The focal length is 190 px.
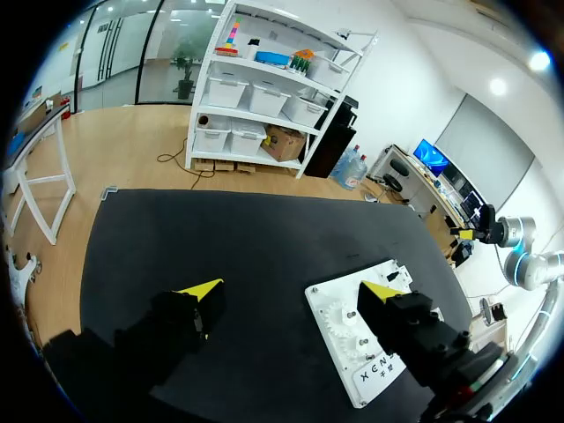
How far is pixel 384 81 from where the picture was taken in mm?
1580

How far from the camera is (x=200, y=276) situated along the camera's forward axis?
23.3 cm

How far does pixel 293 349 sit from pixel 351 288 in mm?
165

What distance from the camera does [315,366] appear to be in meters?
0.20

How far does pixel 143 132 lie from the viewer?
137.3cm

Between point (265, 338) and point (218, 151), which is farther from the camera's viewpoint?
point (218, 151)

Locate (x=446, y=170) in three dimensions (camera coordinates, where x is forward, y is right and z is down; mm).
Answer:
(2186, 2556, -737)

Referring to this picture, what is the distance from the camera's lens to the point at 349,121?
1637 millimetres

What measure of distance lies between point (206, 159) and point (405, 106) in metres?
2.57

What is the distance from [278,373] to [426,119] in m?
3.34

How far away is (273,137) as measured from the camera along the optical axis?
1.57 metres

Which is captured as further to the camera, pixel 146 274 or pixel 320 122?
pixel 320 122

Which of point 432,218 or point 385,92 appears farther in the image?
point 385,92

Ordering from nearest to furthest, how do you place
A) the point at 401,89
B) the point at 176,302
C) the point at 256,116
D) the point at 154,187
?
the point at 176,302 → the point at 154,187 → the point at 256,116 → the point at 401,89

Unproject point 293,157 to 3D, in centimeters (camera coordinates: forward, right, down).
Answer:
(178.5, 2.4, -57.7)

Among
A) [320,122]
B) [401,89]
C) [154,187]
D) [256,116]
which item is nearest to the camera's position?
[154,187]

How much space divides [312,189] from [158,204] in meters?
1.69

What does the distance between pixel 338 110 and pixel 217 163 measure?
4.070 feet

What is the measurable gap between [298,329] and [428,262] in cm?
59.6

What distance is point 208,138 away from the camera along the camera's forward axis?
4.251 ft

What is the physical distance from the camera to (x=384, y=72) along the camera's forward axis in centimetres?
149.0

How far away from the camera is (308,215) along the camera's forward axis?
429 mm

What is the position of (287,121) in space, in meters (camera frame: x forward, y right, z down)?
(1.380, -0.024, -0.769)
